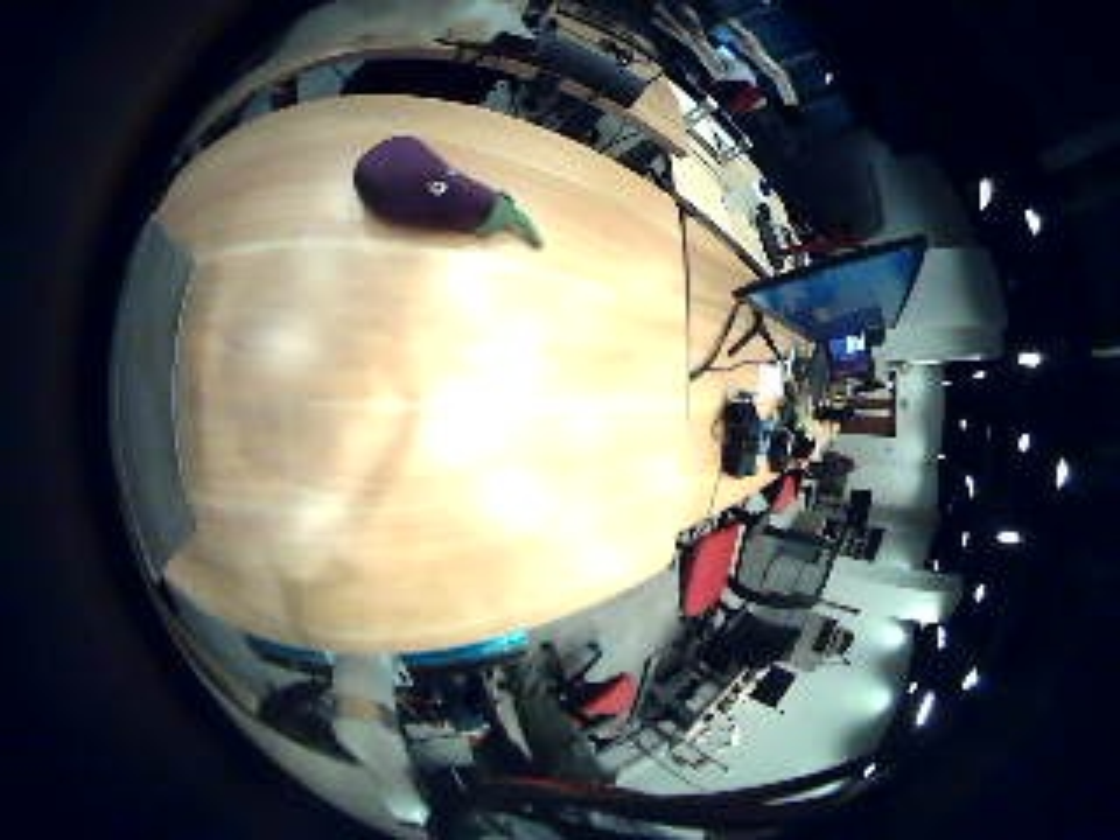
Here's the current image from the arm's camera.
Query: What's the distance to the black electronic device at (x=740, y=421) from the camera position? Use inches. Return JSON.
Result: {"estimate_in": 22.6}
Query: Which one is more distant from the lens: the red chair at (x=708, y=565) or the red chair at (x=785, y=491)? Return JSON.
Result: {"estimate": "red chair at (x=785, y=491)"}
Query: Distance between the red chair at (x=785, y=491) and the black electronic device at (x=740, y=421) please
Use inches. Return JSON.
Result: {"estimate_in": 71.1}
